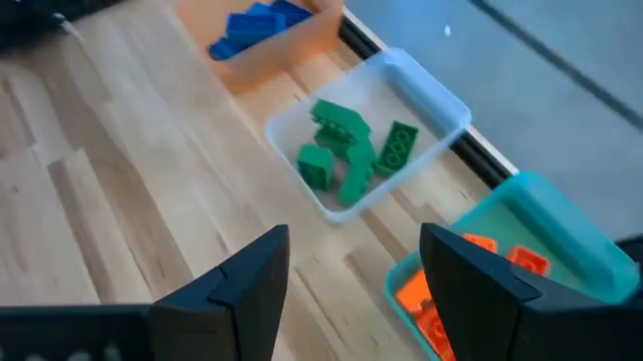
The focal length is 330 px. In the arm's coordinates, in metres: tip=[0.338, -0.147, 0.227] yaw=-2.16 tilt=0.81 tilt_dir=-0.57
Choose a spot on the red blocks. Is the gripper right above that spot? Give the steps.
Red blocks: pixel (413, 292)
Spot straight below the gripper: (344, 303)
Offset right in the image ≈ 0.062 m
Offset up in the image ≈ 0.006 m
Image right, in the arm's axes = (cos(yaw), sin(yaw)) = (cos(-2.16), sin(-2.16)) = (-0.556, -0.831)
Image up, in the arm's axes = (-sin(yaw), cos(yaw)) = (0.831, -0.556)
Move = offset right × image right + offset up × image up = 0.062 × (-0.556, -0.831) + 0.006 × (0.831, -0.556) = (-0.029, -0.055) m
Target = tip + move = (0.338, -0.147) + (-0.029, -0.055) = (0.309, -0.202) m
Length of the move = √((-0.029)² + (-0.055)²) = 0.062 m
Lined up (within 0.02 m)? 0.062 ≥ 0.02, so no
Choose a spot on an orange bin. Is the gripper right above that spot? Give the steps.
Orange bin: pixel (323, 35)
Spot straight below the gripper: (344, 303)
Offset right in the image ≈ -0.021 m
Offset up in the image ≈ 0.328 m
Image right, in the arm's axes = (cos(yaw), sin(yaw)) = (cos(-2.16), sin(-2.16)) = (-0.556, -0.831)
Image up, in the arm's axes = (-sin(yaw), cos(yaw)) = (0.831, -0.556)
Move = offset right × image right + offset up × image up = -0.021 × (-0.556, -0.831) + 0.328 × (0.831, -0.556) = (0.284, -0.165) m
Target = tip + move = (0.338, -0.147) + (0.284, -0.165) = (0.622, -0.312) m
Length of the move = √(0.284² + (-0.165)²) = 0.328 m
Lined up (within 0.02 m)? 0.328 ≥ 0.02, so no
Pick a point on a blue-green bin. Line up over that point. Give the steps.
Blue-green bin: pixel (573, 227)
Spot straight below the gripper: (344, 303)
Offset right in the image ≈ 0.216 m
Offset up in the image ≈ 0.062 m
Image right, in the arm's axes = (cos(yaw), sin(yaw)) = (cos(-2.16), sin(-2.16)) = (-0.556, -0.831)
Image up, in the arm's axes = (-sin(yaw), cos(yaw)) = (0.831, -0.556)
Move = offset right × image right + offset up × image up = 0.216 × (-0.556, -0.831) + 0.062 × (0.831, -0.556) = (-0.069, -0.214) m
Target = tip + move = (0.338, -0.147) + (-0.069, -0.214) = (0.269, -0.361) m
Length of the move = √((-0.069)² + (-0.214)²) = 0.225 m
Lined up before moving (within 0.02 m)? 0.225 ≥ 0.02, so no
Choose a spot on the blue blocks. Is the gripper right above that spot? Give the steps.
Blue blocks: pixel (256, 22)
Spot straight below the gripper: (344, 303)
Offset right in the image ≈ -0.103 m
Offset up in the image ≈ 0.325 m
Image right, in the arm's axes = (cos(yaw), sin(yaw)) = (cos(-2.16), sin(-2.16)) = (-0.556, -0.831)
Image up, in the arm's axes = (-sin(yaw), cos(yaw)) = (0.831, -0.556)
Move = offset right × image right + offset up × image up = -0.103 × (-0.556, -0.831) + 0.325 × (0.831, -0.556) = (0.327, -0.095) m
Target = tip + move = (0.338, -0.147) + (0.327, -0.095) = (0.665, -0.242) m
Length of the move = √(0.327² + (-0.095)²) = 0.341 m
Lined up (within 0.02 m)? 0.341 ≥ 0.02, so no
